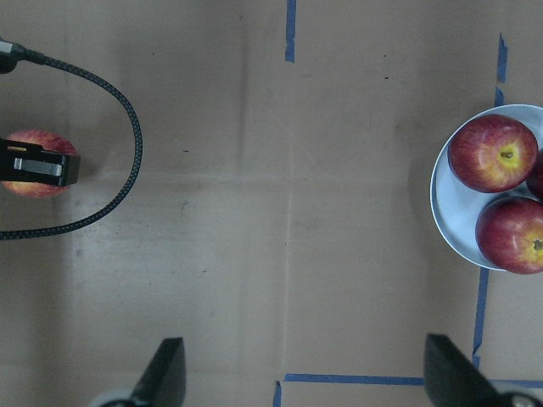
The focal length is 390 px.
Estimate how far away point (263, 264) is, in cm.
46.1
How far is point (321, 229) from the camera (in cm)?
45.6
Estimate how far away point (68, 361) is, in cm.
47.5
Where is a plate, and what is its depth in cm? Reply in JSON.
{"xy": [456, 205], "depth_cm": 44.5}
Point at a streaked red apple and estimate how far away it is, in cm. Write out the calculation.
Pixel: (510, 224)
Endpoints: (509, 197), (509, 270)
Apparent size = 270 - 197 = 73 px
Real size ≈ 7.8 cm
Depth = focal length * real size / apparent size = 390 * 7.8 / 73 = 41.7 cm
